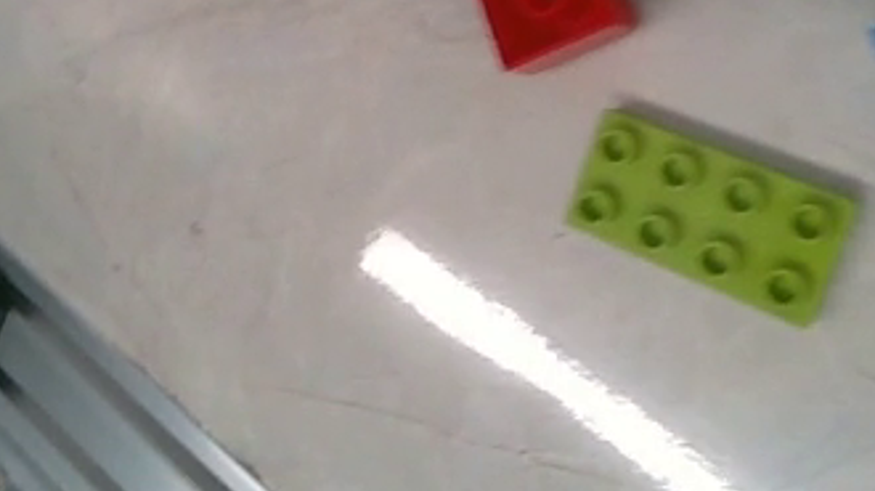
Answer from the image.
Camera-to-lone lime brick range? Round it.
Around 10 inches.
Test: the lone lime brick width greater than 0.6 inches?
Yep.
